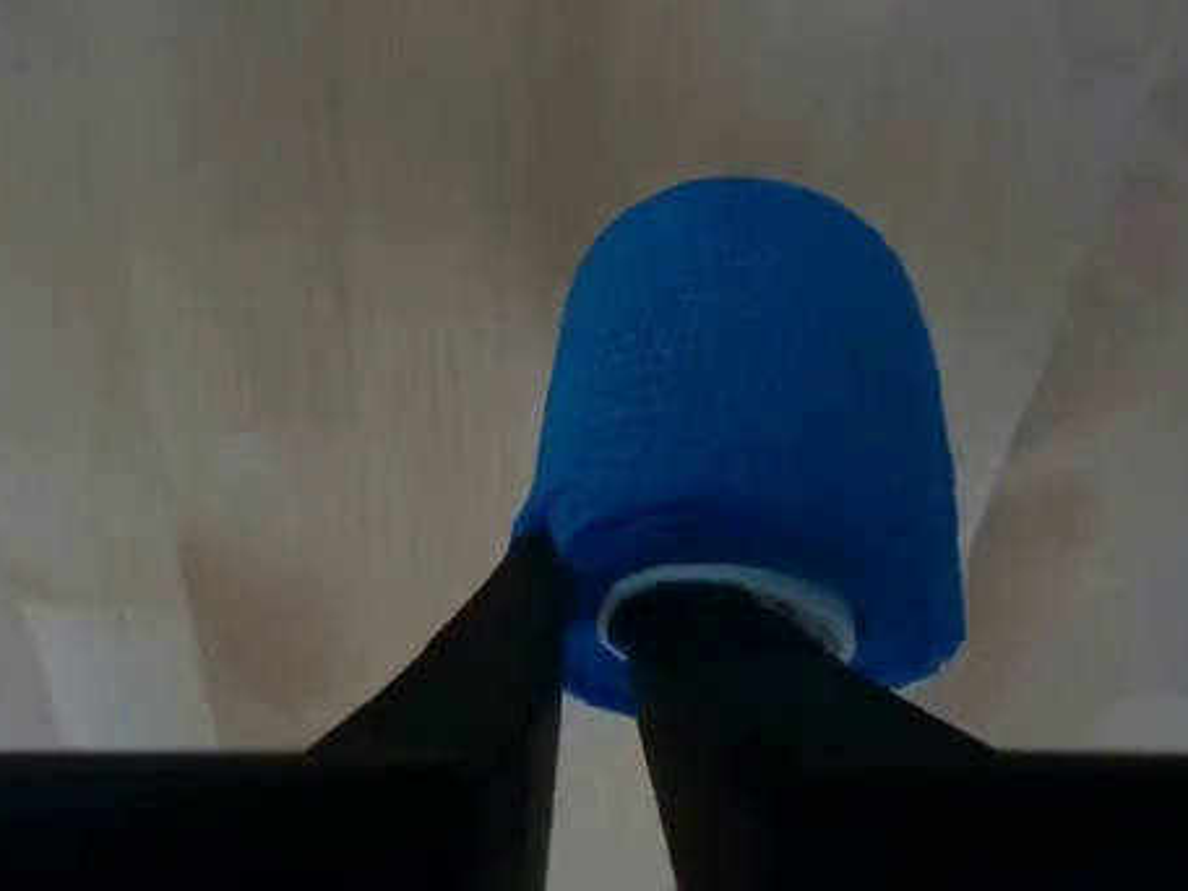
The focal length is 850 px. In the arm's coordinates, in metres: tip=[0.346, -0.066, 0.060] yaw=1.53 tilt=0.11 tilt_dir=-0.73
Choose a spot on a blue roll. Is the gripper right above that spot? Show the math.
Blue roll: pixel (746, 449)
Going straight down, the gripper lands at: (593, 576)
Error right in the image ≈ 0.014 m
Error up in the image ≈ 0.026 m
Image right, in the arm's axes = (cos(yaw), sin(yaw)) = (cos(1.53), sin(1.53)) = (0.041, 0.999)
Image up, in the arm's axes = (-sin(yaw), cos(yaw)) = (-0.999, 0.041)
Move = error right × image right + error up × image up = 0.014 × (0.041, 0.999) + 0.026 × (-0.999, 0.041) = (-0.025, 0.015) m
Goal = tip + move = (0.346, -0.066) + (-0.025, 0.015) = (0.321, -0.051) m
Length of the move = √((-0.025)² + 0.015²) = 0.029 m
Lined up (within 0.02 m)? 0.029 ≥ 0.02, so no
